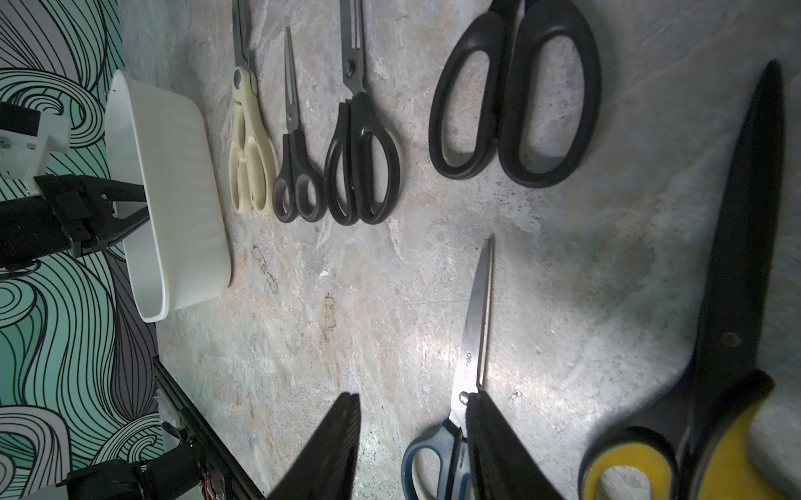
Tell me how far the end effector's fingertips are from the small black scissors at [552, 18]. (in cm) A rough figure will do. Number only.
14
How far is the blue-handled scissors at [443, 438] beyond where the jaws currently end, along the gripper axis in cm? A rough figure will do. Number only.
3
What is the lateral distance, with direction, from the gripper tips to the yellow-black scissors at [682, 440] in cm? A rough figure will do.
10 right
Is the blue-handled scissors at [443, 438] sitting left or right of the fingertips?
right
